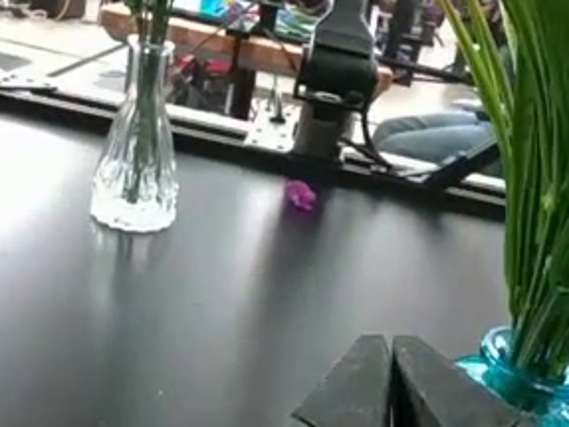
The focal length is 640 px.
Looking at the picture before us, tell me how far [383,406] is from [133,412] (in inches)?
11.14

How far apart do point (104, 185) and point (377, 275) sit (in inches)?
9.21

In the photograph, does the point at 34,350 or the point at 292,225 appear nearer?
the point at 34,350

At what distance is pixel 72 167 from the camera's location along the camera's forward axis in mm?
632

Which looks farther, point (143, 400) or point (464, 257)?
point (464, 257)

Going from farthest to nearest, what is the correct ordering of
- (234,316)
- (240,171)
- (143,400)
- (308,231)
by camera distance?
(240,171) > (308,231) > (234,316) > (143,400)

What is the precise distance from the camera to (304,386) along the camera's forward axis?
37.7 cm

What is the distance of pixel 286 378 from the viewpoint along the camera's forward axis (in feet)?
1.248

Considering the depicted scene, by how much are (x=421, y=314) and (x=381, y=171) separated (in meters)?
0.305

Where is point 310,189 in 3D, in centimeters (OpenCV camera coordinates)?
(2.9, -2.5, 70.3)

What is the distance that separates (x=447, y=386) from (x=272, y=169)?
2.160 feet

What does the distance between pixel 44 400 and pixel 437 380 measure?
11.55 inches

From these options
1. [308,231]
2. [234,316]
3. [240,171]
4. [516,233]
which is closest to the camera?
[516,233]

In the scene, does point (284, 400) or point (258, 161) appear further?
point (258, 161)

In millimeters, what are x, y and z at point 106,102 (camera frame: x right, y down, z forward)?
(-214, -133, 808)

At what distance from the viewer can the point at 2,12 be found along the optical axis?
541.7 cm

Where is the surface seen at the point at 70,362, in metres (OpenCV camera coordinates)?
(-0.118, 0.083, 0.361)

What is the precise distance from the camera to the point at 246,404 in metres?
0.353

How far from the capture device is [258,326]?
430 mm

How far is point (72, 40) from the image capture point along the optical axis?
16.636 feet

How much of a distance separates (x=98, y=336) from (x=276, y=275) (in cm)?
15.8

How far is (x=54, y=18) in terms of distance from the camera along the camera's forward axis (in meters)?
5.600

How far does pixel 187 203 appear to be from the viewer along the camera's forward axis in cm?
60.1
